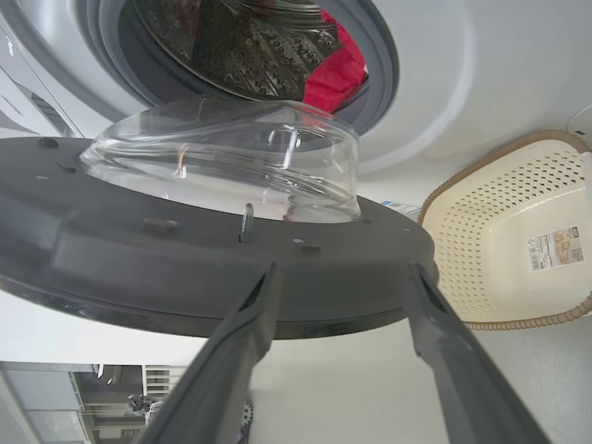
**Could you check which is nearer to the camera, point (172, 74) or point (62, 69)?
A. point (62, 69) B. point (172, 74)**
A

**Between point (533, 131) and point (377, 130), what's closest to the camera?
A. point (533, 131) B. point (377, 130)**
A

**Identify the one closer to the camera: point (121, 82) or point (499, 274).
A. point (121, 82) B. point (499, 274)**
A

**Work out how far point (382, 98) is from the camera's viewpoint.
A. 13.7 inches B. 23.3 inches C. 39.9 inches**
A

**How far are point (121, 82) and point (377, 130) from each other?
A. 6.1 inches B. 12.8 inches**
B

